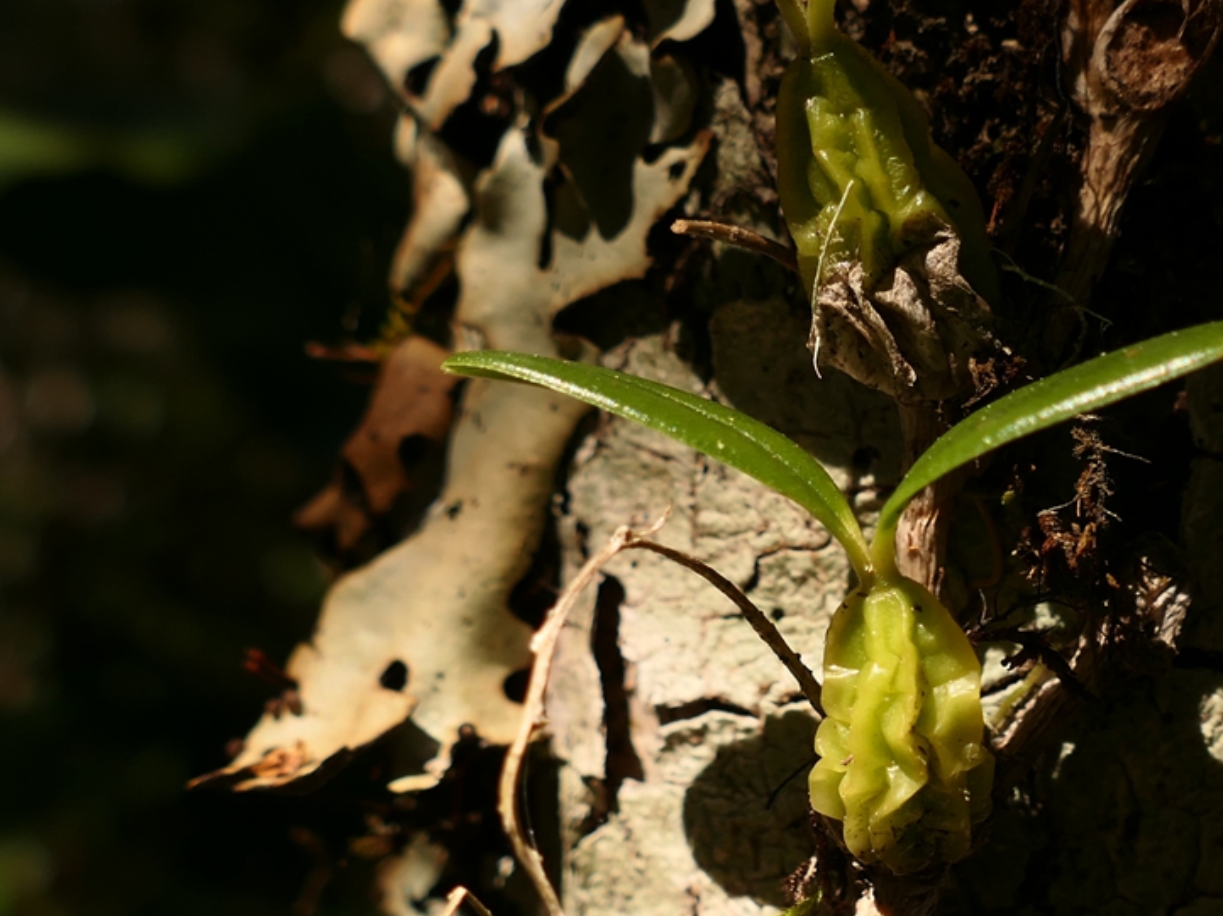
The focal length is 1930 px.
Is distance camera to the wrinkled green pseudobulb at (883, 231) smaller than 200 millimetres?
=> yes
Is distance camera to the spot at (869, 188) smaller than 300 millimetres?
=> yes
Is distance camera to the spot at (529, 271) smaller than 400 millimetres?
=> yes
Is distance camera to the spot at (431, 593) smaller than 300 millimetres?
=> yes
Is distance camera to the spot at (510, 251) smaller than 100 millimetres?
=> no
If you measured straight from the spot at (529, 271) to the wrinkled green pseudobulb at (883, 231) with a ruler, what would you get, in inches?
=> 2.0
